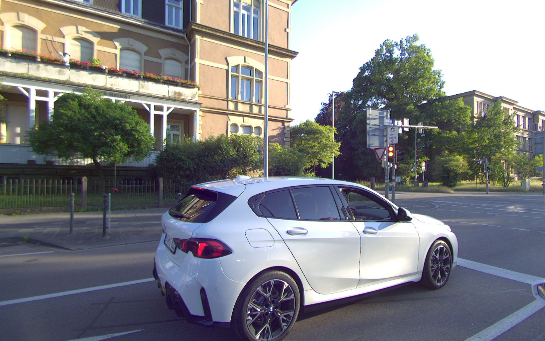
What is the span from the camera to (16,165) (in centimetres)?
1309

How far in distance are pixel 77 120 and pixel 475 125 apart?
46.9 meters

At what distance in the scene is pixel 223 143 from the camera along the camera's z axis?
15.1 metres

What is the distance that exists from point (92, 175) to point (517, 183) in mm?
47805

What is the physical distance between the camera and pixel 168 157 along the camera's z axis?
545 inches

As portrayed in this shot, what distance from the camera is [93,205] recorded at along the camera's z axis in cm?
1136

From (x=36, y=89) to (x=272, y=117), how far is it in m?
13.7

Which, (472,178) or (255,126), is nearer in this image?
(255,126)

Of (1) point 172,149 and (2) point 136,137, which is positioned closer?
(2) point 136,137

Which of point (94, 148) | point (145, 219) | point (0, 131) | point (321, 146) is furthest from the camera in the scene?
point (321, 146)

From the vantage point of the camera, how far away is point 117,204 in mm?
11798

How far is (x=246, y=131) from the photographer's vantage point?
66.2 ft

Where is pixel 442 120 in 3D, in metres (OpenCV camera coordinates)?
(32.39, -9.74, 53.85)

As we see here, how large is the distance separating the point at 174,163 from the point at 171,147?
29.8 inches

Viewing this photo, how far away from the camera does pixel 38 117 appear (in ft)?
49.6

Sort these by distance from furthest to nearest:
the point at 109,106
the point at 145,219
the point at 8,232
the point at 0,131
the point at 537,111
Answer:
the point at 537,111 > the point at 0,131 > the point at 109,106 > the point at 145,219 > the point at 8,232

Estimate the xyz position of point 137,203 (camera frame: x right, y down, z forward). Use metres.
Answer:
(-6.00, 1.31, 12.19)

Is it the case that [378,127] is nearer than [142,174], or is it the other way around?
[142,174]

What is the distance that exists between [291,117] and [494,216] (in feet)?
46.8

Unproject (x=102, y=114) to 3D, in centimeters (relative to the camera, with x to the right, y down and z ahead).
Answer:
(-762, -247, 1237)

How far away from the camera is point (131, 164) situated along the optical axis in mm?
15799

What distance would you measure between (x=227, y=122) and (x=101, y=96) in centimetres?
742

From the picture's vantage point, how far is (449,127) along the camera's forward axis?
173 ft
